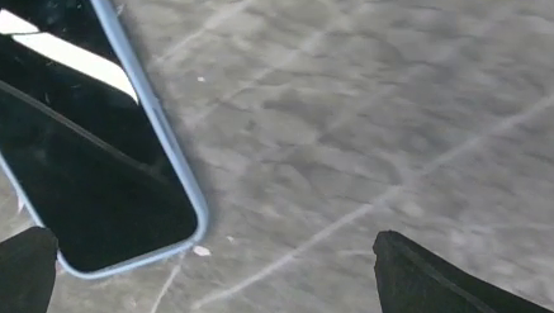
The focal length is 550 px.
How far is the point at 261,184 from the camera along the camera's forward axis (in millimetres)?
247

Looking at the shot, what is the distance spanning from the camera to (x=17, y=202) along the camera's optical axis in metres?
0.252

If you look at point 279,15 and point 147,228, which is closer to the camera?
point 279,15

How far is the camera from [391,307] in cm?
13.3

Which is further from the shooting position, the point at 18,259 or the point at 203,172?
the point at 203,172

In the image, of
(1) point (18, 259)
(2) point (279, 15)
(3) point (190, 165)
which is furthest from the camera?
(3) point (190, 165)

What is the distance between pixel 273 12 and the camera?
222 mm

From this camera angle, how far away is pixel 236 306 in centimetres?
26.8

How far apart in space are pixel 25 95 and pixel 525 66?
20.6 cm

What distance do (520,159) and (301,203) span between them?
0.310 feet

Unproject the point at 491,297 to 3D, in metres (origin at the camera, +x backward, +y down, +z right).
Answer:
(-0.097, 0.024, 0.037)

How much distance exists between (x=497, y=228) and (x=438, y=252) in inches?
1.09

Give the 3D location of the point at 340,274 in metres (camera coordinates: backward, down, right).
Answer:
(-0.261, 0.056, 0.029)

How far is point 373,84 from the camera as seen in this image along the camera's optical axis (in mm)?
231

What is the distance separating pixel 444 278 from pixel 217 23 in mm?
152

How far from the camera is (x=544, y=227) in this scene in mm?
251

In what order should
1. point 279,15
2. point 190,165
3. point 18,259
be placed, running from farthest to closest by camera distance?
point 190,165 > point 279,15 > point 18,259

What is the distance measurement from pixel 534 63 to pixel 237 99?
120mm

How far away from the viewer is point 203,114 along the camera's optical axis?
0.777ft

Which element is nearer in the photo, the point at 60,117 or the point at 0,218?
the point at 60,117

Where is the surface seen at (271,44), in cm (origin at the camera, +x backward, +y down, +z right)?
(-22.7, -4.5, -0.2)

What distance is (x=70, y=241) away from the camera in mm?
250

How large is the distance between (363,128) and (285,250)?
0.221 ft
